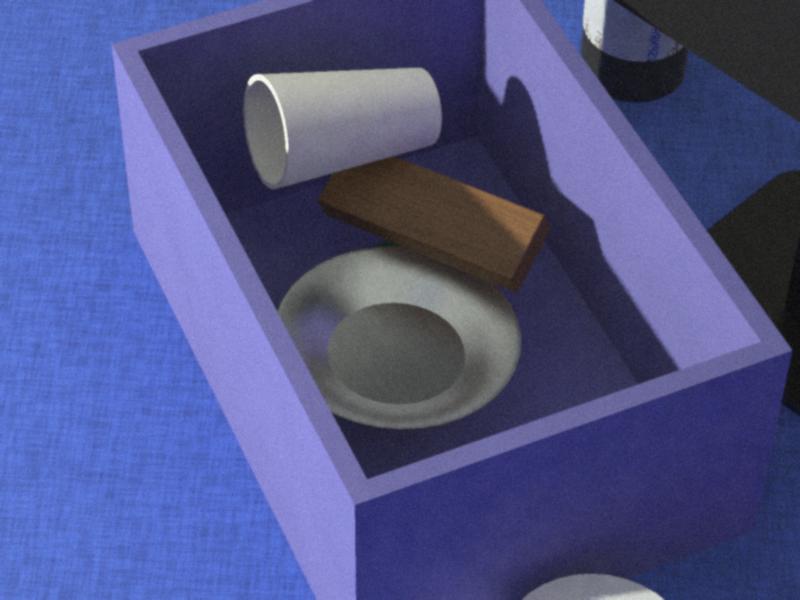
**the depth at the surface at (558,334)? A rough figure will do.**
about 149 centimetres

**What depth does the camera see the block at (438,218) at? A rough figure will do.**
about 145 centimetres

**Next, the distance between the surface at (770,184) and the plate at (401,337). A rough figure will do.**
about 30 centimetres

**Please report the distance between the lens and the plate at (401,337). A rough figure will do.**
about 144 centimetres

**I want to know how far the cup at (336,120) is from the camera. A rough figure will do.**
about 141 centimetres

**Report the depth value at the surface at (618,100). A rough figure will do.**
about 164 centimetres

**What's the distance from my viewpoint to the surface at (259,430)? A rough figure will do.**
about 137 centimetres

